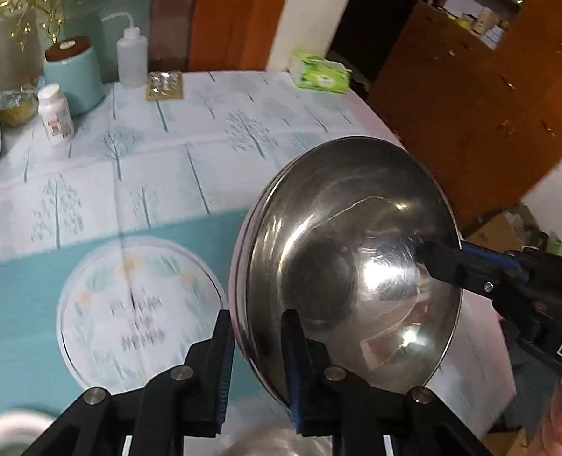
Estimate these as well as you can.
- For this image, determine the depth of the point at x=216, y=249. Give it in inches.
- Approx. 13.6 inches.
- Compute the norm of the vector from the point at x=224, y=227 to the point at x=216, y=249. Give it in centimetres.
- Approx. 3.5 centimetres.
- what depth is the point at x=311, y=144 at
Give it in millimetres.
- Approx. 509 millimetres.
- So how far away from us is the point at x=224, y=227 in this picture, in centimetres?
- Approx. 36.6 centimetres.
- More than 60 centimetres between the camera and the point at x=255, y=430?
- No.
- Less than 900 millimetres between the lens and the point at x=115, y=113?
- Yes.
